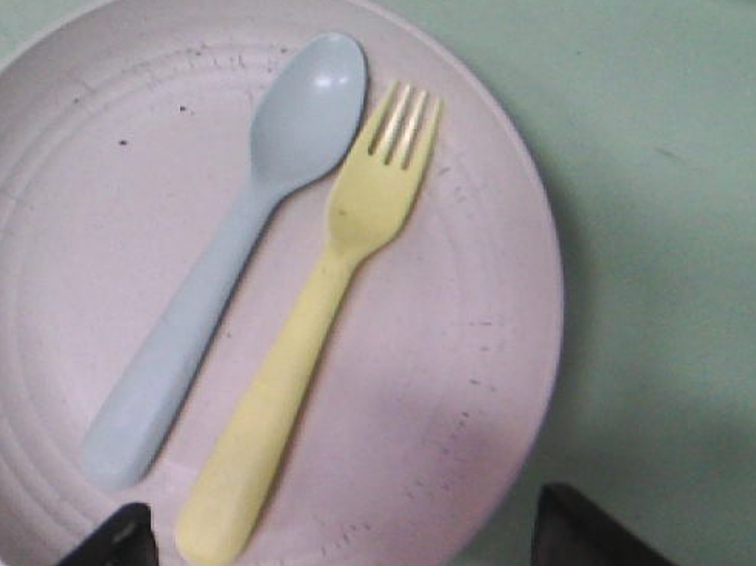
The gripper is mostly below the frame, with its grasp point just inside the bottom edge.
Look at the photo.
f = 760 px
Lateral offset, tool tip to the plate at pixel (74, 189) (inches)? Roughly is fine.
4 inches left
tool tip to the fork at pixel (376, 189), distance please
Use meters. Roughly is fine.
0.15 meters
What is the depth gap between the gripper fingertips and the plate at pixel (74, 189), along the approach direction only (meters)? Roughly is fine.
0.15 meters
